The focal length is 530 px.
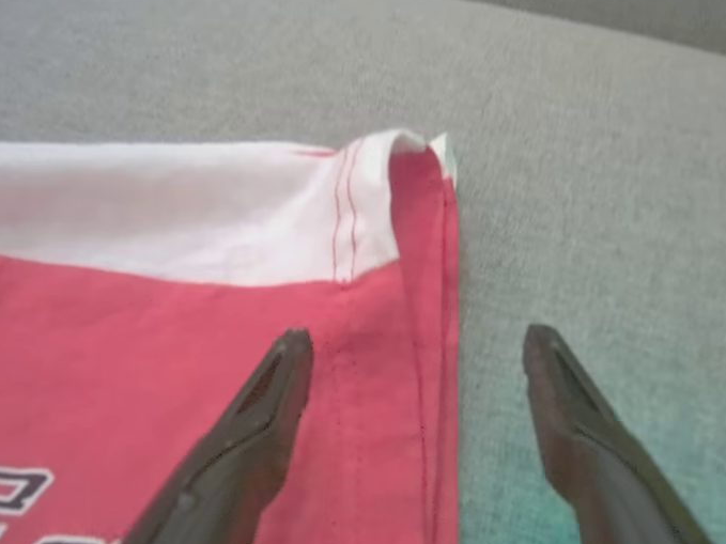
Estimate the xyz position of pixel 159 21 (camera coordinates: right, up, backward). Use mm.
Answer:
(-80, 99, -221)

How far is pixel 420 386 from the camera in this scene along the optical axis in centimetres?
11.1

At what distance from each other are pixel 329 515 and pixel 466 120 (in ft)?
0.432

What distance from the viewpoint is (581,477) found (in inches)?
2.94

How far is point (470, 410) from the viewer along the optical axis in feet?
0.384

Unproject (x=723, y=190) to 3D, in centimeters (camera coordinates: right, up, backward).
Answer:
(11.1, 2.5, -15.3)

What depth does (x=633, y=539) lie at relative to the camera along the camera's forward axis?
0.061 metres

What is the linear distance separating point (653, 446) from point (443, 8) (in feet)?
0.627

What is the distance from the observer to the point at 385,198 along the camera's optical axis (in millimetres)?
120

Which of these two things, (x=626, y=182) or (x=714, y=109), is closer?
(x=626, y=182)

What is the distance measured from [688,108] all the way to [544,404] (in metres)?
0.149

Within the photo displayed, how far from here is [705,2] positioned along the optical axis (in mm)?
322

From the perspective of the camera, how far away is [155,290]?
0.428 ft

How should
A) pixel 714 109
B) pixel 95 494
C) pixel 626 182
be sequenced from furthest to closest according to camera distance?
pixel 714 109 > pixel 626 182 > pixel 95 494

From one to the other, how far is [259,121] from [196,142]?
0.021 m

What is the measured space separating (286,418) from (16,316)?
0.077 meters

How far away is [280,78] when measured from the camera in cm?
19.3

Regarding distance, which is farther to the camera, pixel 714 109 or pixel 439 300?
pixel 714 109

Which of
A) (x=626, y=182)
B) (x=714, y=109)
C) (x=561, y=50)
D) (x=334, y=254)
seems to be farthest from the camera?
(x=561, y=50)

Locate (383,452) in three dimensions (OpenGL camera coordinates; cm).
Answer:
(0.4, -3.5, -10.1)

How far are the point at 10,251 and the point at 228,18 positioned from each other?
133 mm

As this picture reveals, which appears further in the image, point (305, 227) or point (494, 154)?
point (494, 154)

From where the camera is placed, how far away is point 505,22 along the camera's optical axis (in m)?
0.218
